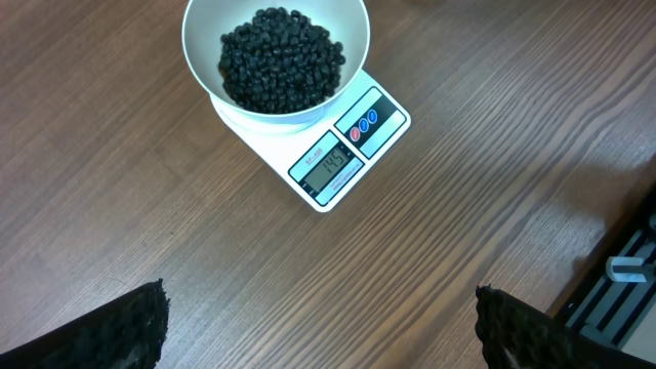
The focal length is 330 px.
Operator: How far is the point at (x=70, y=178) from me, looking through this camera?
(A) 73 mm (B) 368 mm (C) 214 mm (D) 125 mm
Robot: B
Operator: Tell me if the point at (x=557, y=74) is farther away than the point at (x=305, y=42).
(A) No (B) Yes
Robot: B
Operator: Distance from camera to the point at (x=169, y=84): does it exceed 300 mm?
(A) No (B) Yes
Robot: B
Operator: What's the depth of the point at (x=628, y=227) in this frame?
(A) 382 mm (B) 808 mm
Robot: A
